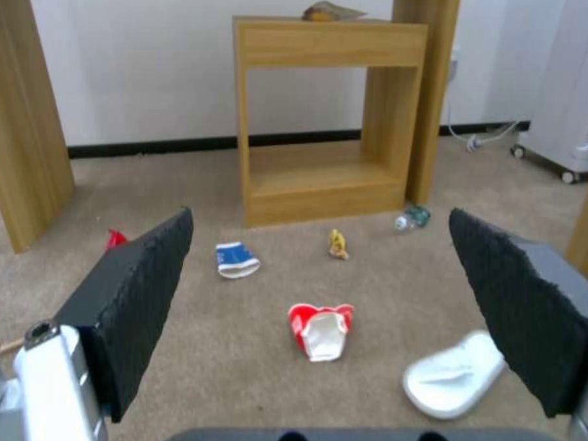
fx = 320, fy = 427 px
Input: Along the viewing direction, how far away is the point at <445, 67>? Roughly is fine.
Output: 1.00 metres
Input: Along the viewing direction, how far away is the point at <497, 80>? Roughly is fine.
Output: 1.78 metres
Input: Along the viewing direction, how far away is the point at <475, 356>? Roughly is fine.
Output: 0.66 metres
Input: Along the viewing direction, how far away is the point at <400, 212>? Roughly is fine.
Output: 1.15 metres
